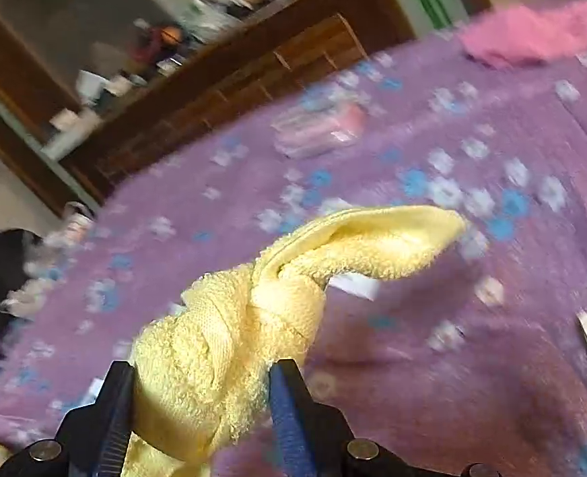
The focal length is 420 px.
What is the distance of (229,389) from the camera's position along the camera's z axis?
11.3cm

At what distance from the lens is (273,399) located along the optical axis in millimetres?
110

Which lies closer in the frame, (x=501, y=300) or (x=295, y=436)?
(x=295, y=436)

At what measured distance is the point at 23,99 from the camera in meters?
1.220

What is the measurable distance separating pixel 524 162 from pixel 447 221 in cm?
16.4

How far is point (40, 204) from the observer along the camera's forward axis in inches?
65.64

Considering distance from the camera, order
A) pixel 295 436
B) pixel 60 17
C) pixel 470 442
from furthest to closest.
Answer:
pixel 60 17 > pixel 470 442 > pixel 295 436

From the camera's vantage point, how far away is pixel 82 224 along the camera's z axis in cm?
114.4

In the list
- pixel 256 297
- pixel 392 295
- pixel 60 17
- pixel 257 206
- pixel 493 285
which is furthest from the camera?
pixel 60 17

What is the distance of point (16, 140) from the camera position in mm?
1403

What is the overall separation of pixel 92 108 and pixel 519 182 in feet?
4.322

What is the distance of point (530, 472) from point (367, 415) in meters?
0.092

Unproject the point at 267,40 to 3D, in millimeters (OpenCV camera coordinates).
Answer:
(-46, -511, 991)

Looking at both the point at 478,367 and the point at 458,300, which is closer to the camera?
the point at 478,367

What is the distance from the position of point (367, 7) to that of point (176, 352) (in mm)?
1045

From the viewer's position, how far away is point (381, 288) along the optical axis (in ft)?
0.841

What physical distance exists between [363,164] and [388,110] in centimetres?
9.2

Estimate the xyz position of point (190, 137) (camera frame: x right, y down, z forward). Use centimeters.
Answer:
(-29.9, -30.6, 118.9)

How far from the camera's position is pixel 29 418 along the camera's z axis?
340mm

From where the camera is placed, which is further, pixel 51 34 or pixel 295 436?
pixel 51 34

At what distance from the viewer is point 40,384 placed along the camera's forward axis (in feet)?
1.250

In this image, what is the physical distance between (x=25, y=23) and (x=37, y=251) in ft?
2.898

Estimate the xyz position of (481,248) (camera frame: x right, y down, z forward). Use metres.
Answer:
(0.116, 0.004, 0.235)
